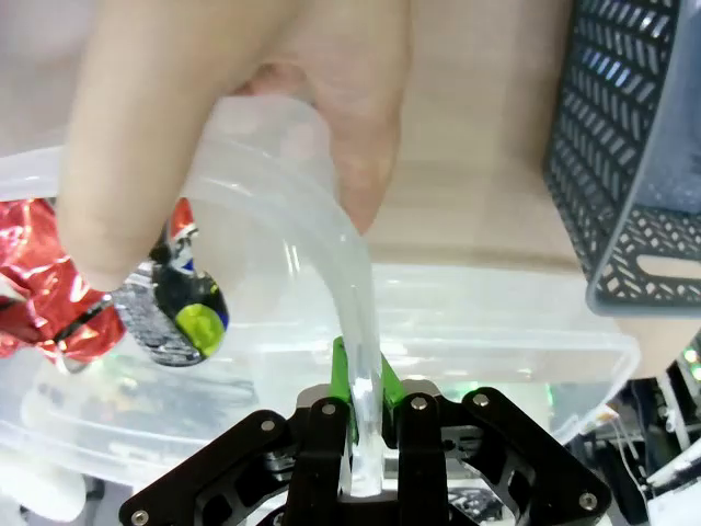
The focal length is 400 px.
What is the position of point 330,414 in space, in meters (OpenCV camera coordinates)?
(-0.007, 0.040, 0.104)

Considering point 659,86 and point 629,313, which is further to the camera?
point 629,313

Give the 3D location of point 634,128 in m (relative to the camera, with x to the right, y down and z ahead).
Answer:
(0.122, -0.062, 0.136)

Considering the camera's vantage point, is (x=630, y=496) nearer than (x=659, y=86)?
No

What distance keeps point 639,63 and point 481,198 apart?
0.173 metres

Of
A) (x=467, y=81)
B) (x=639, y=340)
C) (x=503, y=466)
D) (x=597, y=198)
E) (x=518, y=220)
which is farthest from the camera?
(x=639, y=340)

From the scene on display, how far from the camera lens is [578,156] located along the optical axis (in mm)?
199

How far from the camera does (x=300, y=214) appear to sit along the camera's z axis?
11.0 centimetres

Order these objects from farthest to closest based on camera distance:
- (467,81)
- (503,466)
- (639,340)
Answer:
(639,340) → (467,81) → (503,466)

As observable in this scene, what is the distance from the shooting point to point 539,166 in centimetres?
26.9

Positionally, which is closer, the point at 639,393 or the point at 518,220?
the point at 518,220

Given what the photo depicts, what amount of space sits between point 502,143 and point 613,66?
0.376 ft

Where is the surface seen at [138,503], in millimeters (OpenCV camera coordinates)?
(-50, 53, 70)

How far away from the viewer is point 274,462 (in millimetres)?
95

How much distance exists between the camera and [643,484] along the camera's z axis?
1113 mm

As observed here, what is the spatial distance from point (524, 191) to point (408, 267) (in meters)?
0.118

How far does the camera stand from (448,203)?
299mm

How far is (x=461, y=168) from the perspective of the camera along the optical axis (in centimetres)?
27.8

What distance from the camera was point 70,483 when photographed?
1.558 ft

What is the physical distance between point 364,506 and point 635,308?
7.88 inches

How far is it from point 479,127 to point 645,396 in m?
2.029

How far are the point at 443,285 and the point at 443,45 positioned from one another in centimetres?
19.1

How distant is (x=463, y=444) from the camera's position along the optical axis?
106mm
